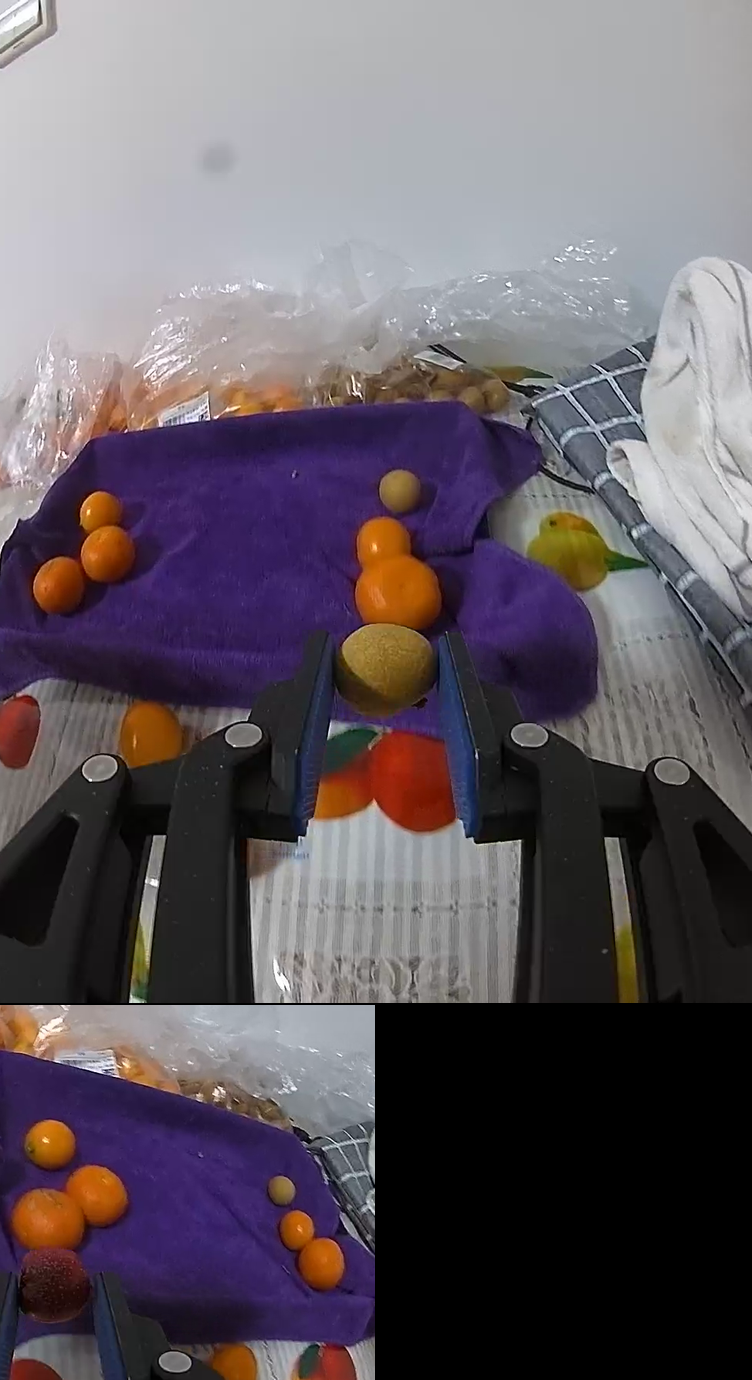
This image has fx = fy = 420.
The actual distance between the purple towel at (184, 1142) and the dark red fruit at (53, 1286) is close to 28.5 centimeters.
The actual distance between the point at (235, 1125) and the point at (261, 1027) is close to 11.8 centimeters.
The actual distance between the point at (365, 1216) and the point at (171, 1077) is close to 26.5 centimeters.
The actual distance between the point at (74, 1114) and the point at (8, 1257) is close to 15.8 centimeters.
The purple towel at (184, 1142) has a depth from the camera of 38.7 centimeters.
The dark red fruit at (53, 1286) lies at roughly 11.4 centimeters from the camera.
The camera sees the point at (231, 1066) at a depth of 43.6 centimeters.
